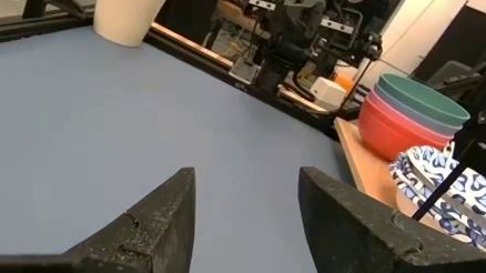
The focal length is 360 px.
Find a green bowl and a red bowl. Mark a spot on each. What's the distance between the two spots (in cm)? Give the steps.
Green bowl: pixel (445, 113), depth ≈ 58.4 cm
Red bowl: pixel (387, 135), depth ≈ 61.2 cm
Difference in the image plane ≈ 9.1 cm
Depth difference = 61.2 − 58.4 = 2.8 cm
Total distance = √(difference in the image plane² + depth difference²) = √(9.1² + 2.8²) = 9.5 cm
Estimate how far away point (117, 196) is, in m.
0.322
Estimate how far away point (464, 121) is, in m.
0.597
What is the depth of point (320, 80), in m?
0.727
